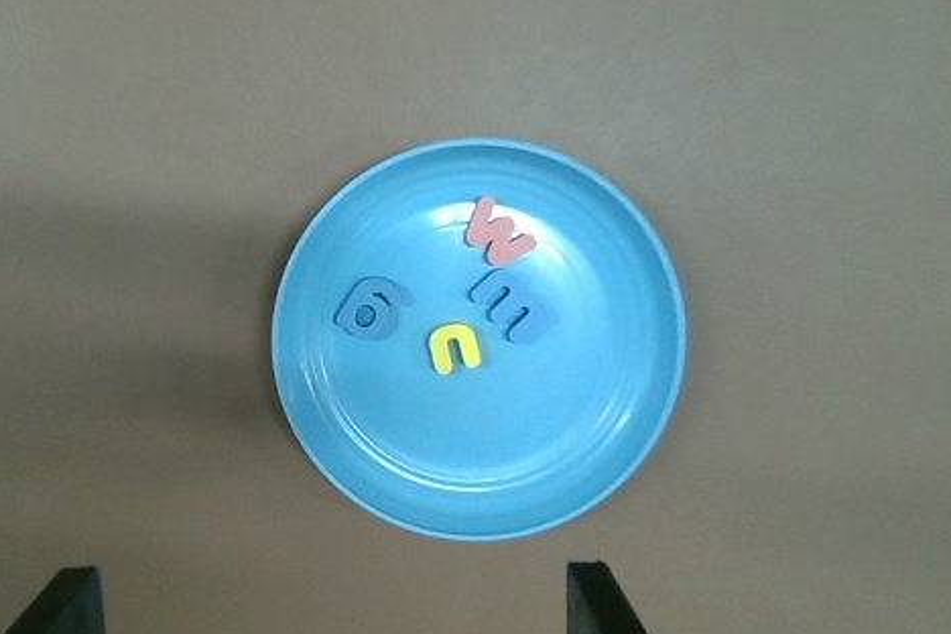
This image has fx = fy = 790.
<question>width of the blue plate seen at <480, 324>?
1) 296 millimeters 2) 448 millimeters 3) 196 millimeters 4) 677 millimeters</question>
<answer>3</answer>
